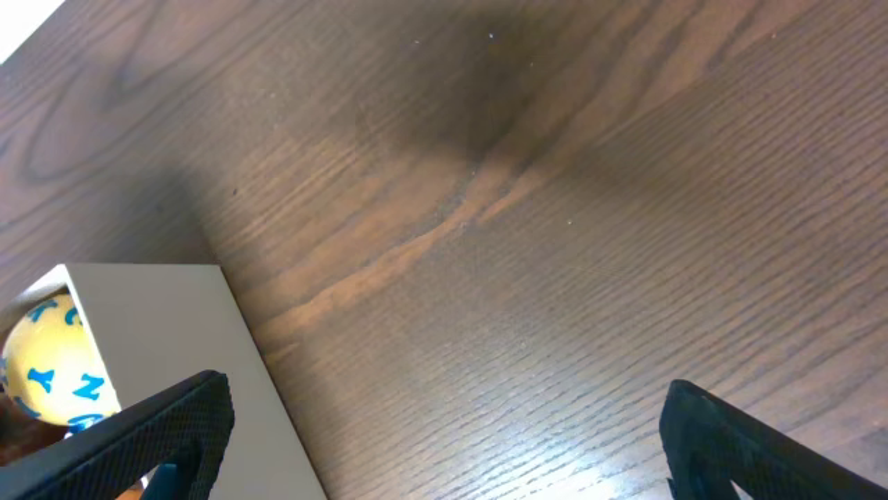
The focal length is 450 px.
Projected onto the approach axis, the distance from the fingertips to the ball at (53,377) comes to 10.4 cm.
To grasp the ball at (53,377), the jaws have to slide left.
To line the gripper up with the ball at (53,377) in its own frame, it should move 19.5 cm left and 8.1 cm down.
